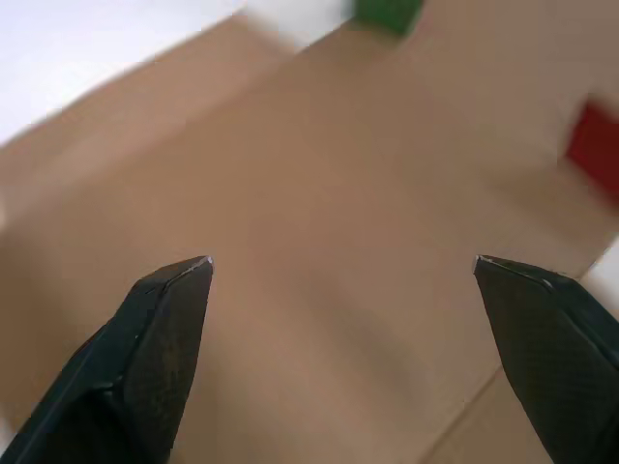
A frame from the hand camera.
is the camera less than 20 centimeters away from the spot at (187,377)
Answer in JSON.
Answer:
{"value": true}
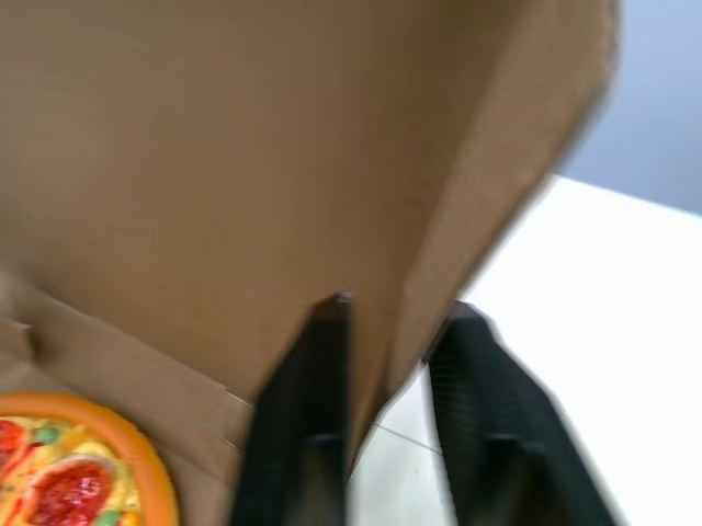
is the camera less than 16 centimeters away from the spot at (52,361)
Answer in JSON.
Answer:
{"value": false}
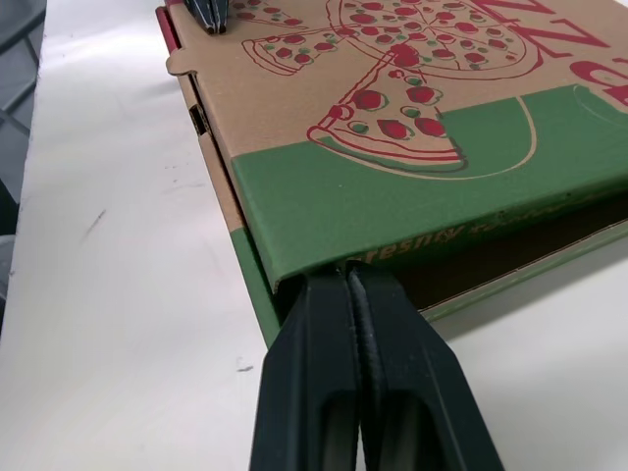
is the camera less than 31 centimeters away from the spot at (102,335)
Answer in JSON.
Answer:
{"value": true}
